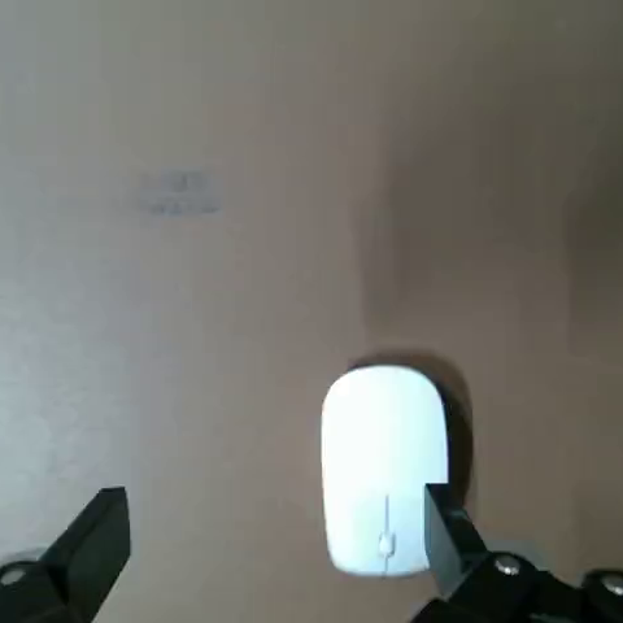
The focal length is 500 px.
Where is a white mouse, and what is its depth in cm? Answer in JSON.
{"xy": [382, 421], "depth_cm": 23.2}
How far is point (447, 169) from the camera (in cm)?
22.6
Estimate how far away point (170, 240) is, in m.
0.236
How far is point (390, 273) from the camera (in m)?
0.237
